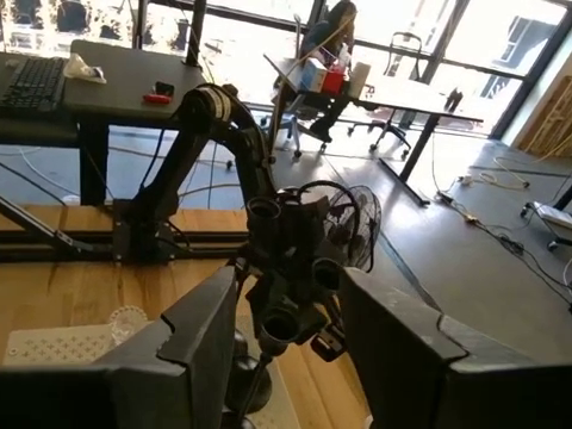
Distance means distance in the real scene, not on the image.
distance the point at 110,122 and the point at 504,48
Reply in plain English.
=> 4.993 metres or so.
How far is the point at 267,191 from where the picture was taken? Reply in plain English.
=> I'd estimate 0.558 metres.
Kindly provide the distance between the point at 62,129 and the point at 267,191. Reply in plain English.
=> My estimate is 0.773 metres.
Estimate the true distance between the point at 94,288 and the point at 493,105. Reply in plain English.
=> 5.516 metres or so.
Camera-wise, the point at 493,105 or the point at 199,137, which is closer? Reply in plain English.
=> The point at 199,137 is closer to the camera.
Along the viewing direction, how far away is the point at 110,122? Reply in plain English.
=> It's roughly 1.027 metres from the lens.
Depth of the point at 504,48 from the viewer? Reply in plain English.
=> It's 4.643 metres away.
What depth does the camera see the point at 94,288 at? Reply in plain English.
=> Roughly 0.698 metres.
